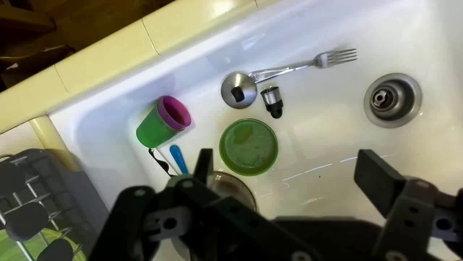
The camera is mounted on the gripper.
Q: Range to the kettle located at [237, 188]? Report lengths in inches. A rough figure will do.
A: I'd estimate 22in.
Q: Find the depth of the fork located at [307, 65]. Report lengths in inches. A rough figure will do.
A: It's about 21in away.
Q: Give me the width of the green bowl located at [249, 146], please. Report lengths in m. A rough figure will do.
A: Best guess: 0.12m.
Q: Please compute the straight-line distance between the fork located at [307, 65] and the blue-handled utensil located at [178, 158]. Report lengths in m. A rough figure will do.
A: roughly 0.34m
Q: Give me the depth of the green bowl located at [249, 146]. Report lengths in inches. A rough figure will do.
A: I'd say 22in.
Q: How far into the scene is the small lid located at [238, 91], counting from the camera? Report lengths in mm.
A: 540mm, roughly.
